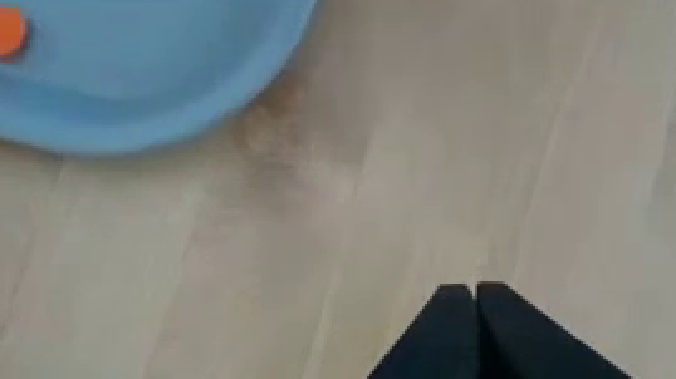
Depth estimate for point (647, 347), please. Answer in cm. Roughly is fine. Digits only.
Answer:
26
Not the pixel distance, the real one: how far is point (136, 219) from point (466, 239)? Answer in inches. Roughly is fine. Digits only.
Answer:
4
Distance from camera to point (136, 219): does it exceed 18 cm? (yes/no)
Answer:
Yes.
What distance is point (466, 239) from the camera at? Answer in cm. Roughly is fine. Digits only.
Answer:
26
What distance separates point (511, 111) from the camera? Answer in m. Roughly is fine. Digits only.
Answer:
0.27
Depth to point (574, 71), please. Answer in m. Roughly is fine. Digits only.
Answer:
0.27
